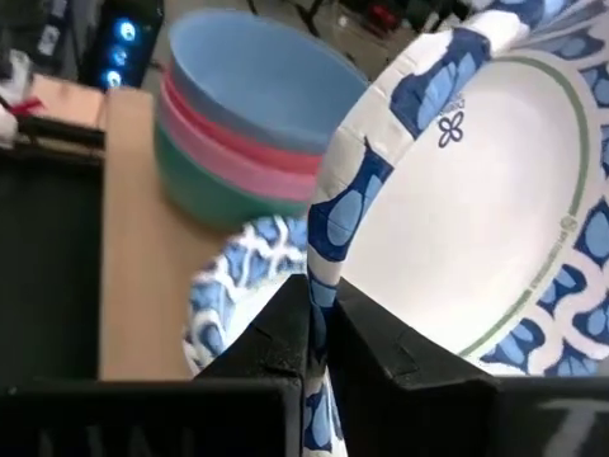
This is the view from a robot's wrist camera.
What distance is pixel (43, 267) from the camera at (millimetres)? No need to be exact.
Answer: 383
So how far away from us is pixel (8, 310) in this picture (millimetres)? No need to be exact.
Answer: 342
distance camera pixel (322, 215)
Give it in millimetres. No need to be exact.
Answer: 81
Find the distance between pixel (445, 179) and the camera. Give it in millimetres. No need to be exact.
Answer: 147
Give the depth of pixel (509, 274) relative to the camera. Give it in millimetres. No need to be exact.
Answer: 174
